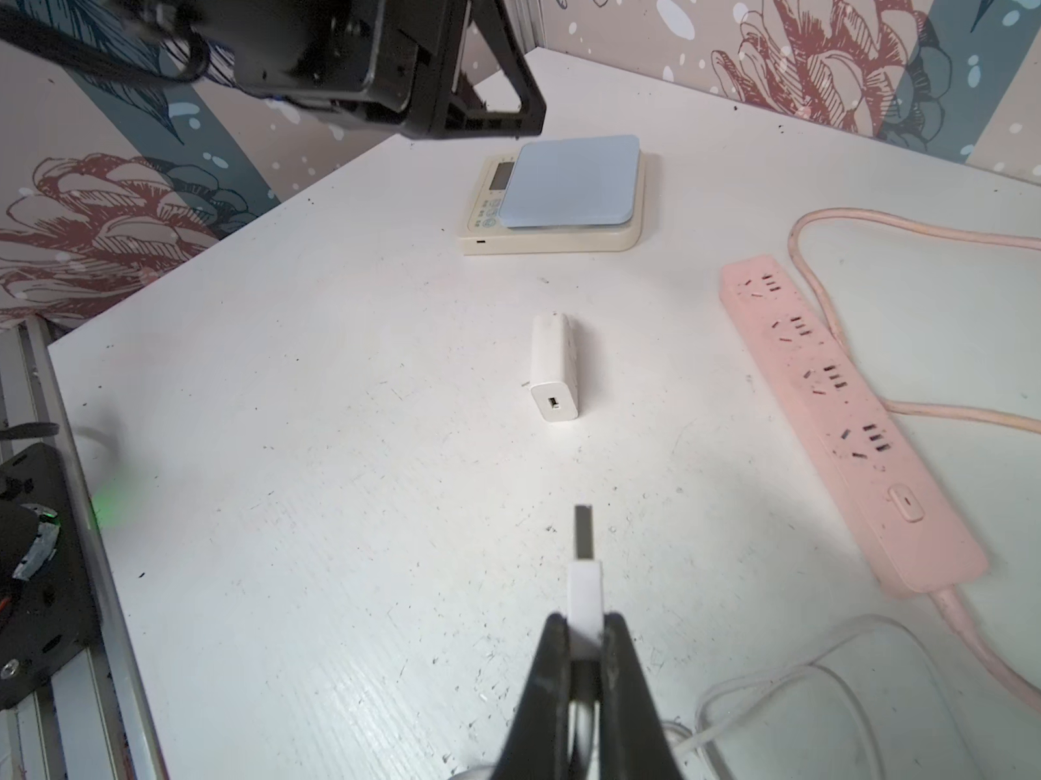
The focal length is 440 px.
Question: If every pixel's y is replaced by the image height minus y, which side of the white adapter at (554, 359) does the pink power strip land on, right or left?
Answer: Right

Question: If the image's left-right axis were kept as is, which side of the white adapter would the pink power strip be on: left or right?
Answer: Right

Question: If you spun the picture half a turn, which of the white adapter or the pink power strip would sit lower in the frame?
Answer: The white adapter

